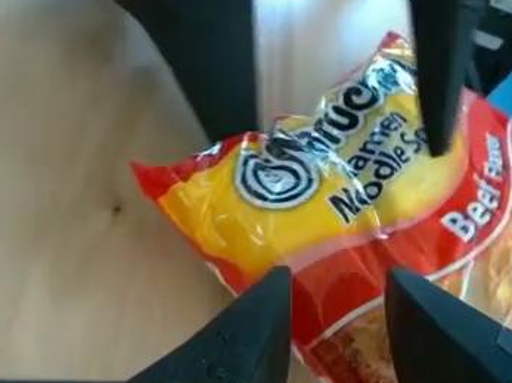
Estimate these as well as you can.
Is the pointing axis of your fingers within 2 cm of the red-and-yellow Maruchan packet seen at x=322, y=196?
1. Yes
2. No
1
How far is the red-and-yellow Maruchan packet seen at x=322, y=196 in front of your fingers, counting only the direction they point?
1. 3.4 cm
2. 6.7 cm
1
